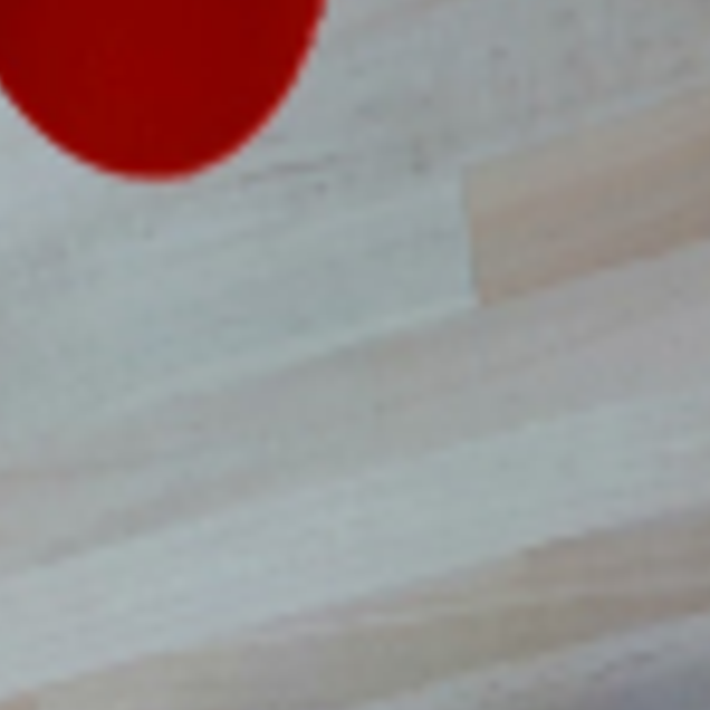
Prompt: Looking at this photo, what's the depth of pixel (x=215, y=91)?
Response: About 0.245 metres

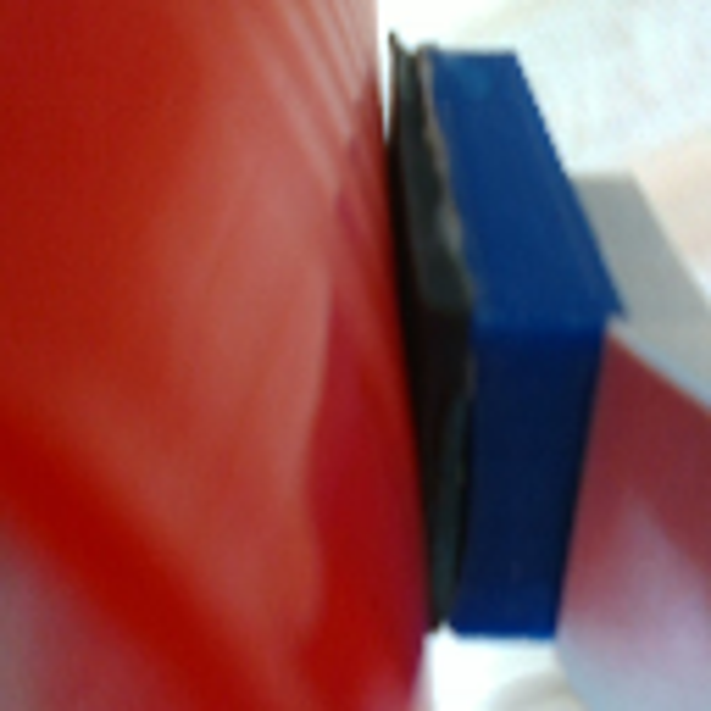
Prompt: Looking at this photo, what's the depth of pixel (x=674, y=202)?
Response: About 0.173 metres

